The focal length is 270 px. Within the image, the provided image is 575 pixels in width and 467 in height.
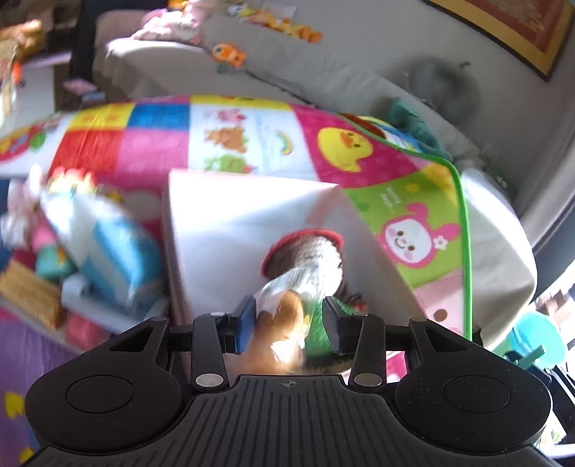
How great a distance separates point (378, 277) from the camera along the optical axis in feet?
0.85

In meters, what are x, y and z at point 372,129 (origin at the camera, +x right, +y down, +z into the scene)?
(0.188, -0.240, 0.547)

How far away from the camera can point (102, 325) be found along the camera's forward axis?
5.46 inches

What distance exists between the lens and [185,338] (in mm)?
87

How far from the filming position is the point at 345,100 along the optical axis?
997 millimetres

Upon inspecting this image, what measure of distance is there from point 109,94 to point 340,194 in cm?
144.4

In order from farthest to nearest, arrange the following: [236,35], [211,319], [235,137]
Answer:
[236,35] > [235,137] > [211,319]

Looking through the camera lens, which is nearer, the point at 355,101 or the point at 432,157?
the point at 432,157

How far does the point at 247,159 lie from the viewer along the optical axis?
0.38 metres

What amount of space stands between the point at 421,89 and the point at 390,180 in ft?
2.58

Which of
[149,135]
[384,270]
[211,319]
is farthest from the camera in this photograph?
[149,135]

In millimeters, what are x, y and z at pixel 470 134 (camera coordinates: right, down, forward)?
(777, -439, 891)

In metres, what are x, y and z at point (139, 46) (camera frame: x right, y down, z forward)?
(-0.808, -1.033, 1.015)

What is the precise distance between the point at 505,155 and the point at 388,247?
1.00m

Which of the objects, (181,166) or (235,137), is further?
(235,137)

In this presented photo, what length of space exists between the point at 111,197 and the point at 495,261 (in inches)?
21.94

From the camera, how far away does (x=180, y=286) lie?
0.15m

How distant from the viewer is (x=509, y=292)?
0.34m

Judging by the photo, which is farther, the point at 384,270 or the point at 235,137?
the point at 235,137

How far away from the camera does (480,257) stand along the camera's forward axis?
0.37 meters

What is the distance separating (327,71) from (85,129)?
104.3cm

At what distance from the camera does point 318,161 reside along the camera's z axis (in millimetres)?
437

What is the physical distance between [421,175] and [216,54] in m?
1.30
